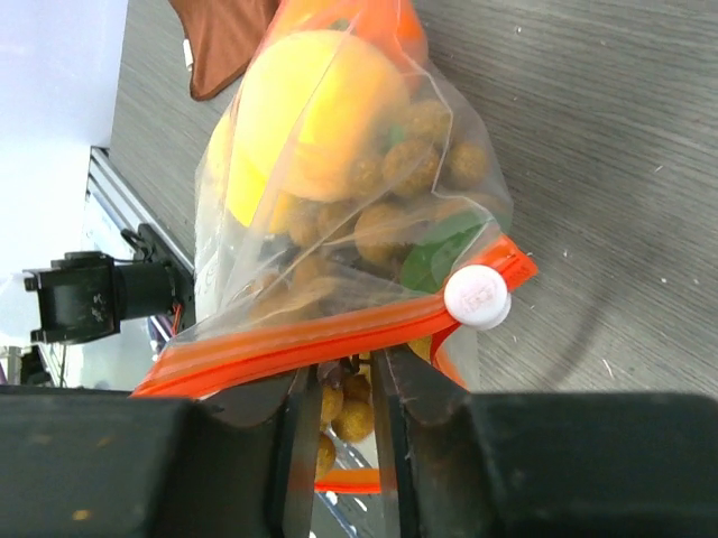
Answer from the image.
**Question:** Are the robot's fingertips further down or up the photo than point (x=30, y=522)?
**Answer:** In the photo, the robot's fingertips appear further up.

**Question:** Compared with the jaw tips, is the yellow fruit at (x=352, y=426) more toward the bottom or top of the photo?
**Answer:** The yellow fruit at (x=352, y=426) is closer to the bottom edge than the jaw tips.

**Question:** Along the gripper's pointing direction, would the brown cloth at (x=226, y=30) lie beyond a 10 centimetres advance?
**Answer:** Yes.

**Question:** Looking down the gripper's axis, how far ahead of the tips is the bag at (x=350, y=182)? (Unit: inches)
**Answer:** Something like 1.5 inches.

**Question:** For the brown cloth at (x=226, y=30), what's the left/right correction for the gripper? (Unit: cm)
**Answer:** Best guess: 11.6 centimetres left.

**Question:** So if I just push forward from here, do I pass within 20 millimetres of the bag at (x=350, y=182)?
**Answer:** No.

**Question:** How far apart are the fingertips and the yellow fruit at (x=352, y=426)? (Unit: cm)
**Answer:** Around 3.4 centimetres, I'd say.

